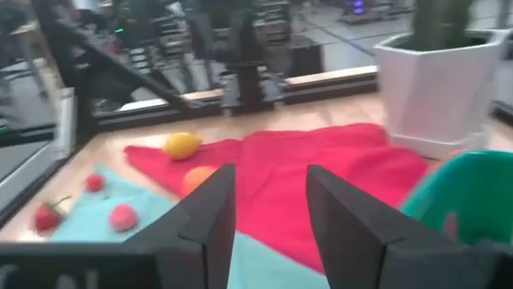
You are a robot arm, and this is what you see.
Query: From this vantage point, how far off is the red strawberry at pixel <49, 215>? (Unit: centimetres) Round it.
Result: About 39 centimetres
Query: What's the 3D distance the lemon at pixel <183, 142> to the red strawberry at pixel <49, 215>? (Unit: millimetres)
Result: About 200 millimetres
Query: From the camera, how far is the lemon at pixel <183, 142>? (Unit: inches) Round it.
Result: About 19 inches
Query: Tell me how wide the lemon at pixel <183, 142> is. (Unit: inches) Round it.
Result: About 2 inches
